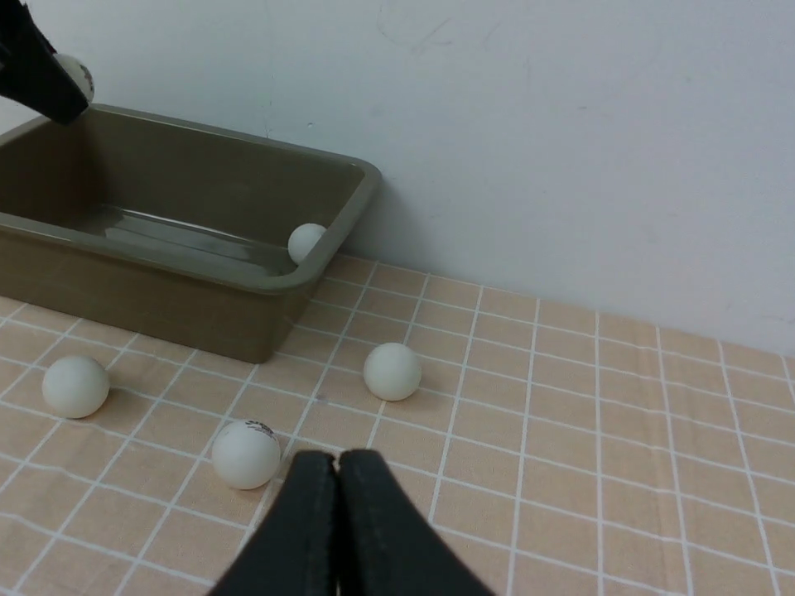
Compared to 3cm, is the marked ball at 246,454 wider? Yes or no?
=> yes
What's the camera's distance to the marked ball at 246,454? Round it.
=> 43cm
